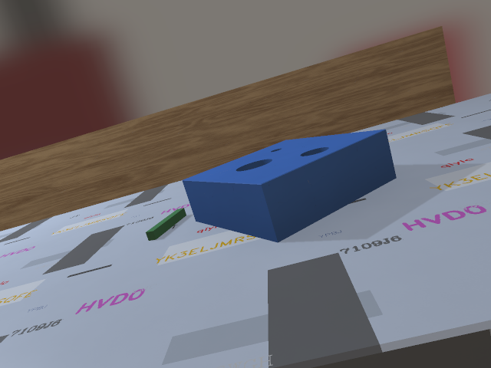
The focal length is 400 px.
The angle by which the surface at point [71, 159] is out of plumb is 0°.
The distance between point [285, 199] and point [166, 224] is 15.8 cm.
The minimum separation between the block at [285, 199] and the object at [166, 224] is 2.6 cm.
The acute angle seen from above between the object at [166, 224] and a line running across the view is 70°.
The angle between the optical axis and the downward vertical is 78°.
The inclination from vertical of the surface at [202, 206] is 0°.
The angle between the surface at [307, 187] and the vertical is 0°.
